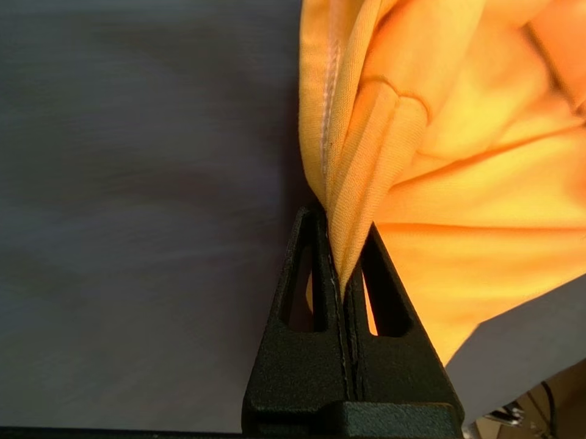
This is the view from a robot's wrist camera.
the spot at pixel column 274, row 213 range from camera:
5 inches
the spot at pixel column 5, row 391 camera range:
4 inches
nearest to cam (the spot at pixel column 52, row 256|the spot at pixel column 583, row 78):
the spot at pixel column 52, row 256
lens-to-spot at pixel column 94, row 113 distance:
4 inches
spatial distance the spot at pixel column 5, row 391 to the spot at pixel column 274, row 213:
4 inches
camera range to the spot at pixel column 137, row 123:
5 inches
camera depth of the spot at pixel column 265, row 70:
5 inches
